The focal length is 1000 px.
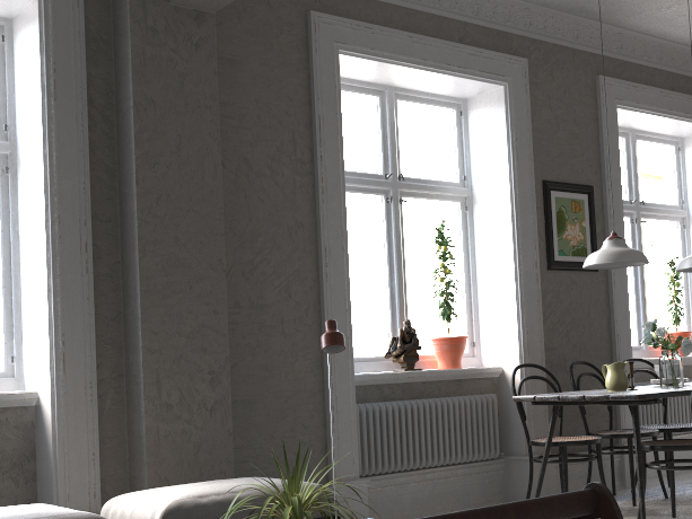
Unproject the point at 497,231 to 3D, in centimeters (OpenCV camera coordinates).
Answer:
(101, -18, 668)

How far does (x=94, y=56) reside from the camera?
500cm

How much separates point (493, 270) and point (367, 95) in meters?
1.43

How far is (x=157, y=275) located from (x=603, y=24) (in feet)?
13.0

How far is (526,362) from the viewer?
6483 millimetres

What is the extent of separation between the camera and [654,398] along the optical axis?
5.16 m

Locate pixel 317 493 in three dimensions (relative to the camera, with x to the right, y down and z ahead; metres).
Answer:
(-0.10, 0.81, 3.41)

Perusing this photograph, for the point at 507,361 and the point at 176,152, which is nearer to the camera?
the point at 176,152

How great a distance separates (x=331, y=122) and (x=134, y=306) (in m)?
1.67

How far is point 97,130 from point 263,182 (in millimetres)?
941

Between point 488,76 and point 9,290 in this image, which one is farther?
point 488,76

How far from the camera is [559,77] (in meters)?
7.03

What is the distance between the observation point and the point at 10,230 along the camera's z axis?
5040mm

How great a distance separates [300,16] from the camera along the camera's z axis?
227 inches

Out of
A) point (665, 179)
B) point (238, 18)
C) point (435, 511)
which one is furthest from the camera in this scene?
point (665, 179)

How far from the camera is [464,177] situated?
6.90 metres

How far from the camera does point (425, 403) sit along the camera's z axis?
612 cm

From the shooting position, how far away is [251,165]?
5449 millimetres

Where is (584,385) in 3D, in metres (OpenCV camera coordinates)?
(1.65, 0.87, 6.82)

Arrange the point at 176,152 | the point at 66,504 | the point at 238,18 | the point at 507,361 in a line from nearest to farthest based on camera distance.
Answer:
the point at 66,504 < the point at 176,152 < the point at 238,18 < the point at 507,361

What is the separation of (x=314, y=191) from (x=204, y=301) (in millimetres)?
1061

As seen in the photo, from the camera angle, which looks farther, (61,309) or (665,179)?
(665,179)

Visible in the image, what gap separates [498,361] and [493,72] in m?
1.91
